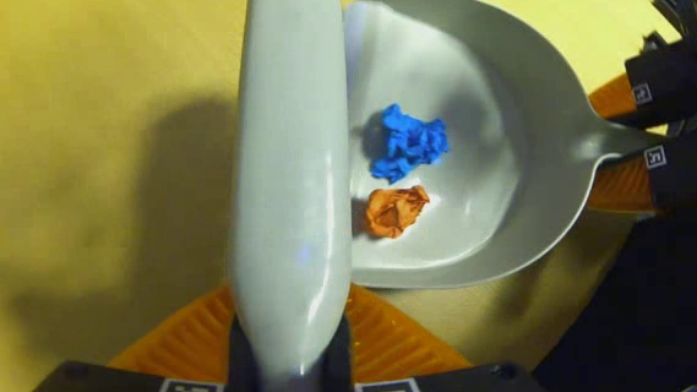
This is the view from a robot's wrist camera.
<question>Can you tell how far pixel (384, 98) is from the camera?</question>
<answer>Approximately 0.201 metres</answer>
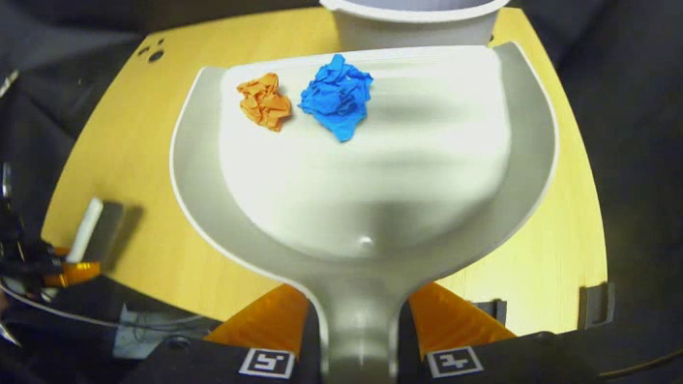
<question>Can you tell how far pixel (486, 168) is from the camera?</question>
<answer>Approximately 0.144 metres</answer>
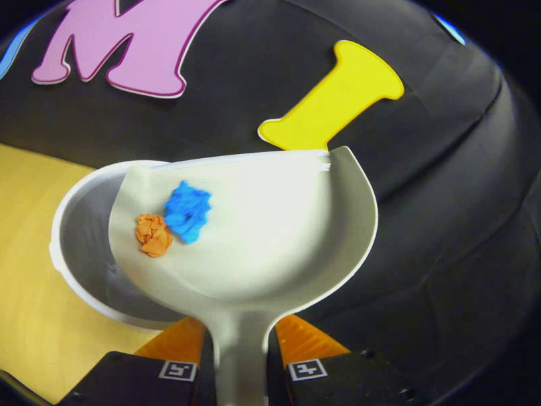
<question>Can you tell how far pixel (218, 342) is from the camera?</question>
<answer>Approximately 0.081 metres</answer>
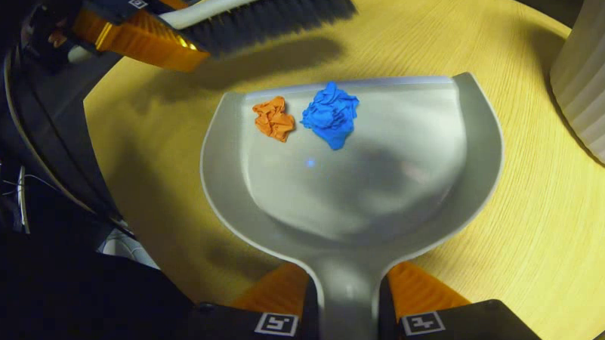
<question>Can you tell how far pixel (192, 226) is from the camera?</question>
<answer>Approximately 0.194 metres</answer>
